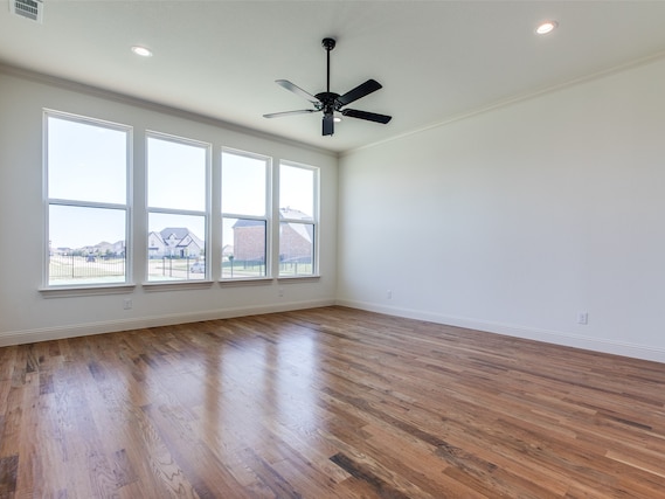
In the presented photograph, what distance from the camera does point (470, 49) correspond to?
3181 mm

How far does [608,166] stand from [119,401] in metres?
4.90

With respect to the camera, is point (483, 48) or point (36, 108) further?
point (36, 108)

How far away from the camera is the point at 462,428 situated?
206 centimetres

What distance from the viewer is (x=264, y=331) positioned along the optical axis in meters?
4.59

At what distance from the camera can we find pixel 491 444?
1.88 meters

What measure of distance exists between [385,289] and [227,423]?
158 inches

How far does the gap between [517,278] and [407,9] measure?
10.5 ft

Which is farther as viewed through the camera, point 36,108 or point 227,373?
point 36,108

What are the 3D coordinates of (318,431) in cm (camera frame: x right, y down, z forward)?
(-8, 107, 205)

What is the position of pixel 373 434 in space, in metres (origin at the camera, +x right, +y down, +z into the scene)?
(0.24, 1.07, 2.01)

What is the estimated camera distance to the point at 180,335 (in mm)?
4309

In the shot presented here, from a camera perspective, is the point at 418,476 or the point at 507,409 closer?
the point at 418,476

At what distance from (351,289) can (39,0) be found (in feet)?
17.3

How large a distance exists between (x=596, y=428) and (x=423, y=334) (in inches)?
93.1

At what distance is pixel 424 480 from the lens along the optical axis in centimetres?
159

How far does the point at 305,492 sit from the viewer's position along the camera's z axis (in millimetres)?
1536

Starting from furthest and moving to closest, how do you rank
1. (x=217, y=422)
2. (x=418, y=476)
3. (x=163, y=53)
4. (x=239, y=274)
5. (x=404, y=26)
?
1. (x=239, y=274)
2. (x=163, y=53)
3. (x=404, y=26)
4. (x=217, y=422)
5. (x=418, y=476)

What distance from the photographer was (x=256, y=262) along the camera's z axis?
5.86m

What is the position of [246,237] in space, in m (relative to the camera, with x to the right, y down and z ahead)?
(-1.40, -0.19, 5.74)

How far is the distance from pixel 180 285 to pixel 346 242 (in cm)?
298

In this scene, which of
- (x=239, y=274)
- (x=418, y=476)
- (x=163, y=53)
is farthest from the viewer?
(x=239, y=274)

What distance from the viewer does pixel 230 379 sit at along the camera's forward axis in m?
2.90
